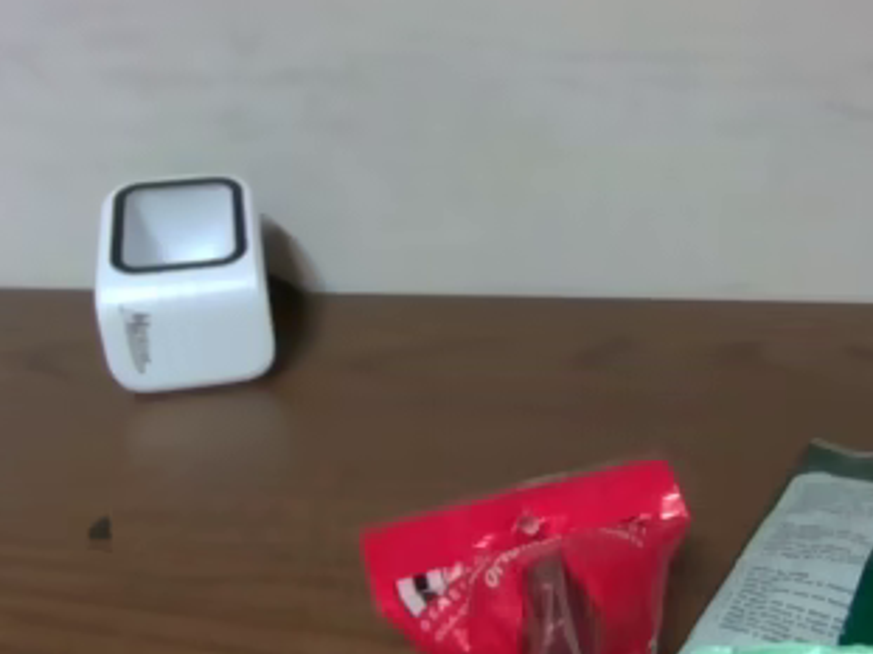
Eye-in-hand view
Which is farther from the spot the photo was taken from, the white barcode scanner or the red snack packet?
Answer:
The white barcode scanner
Do you know how wide the white barcode scanner is?
Answer:
About 3.3 in
Could you work out the distance between the red snack packet at [515, 579] and the white barcode scanner at [178, 282]?
Answer:
About 11.6 in
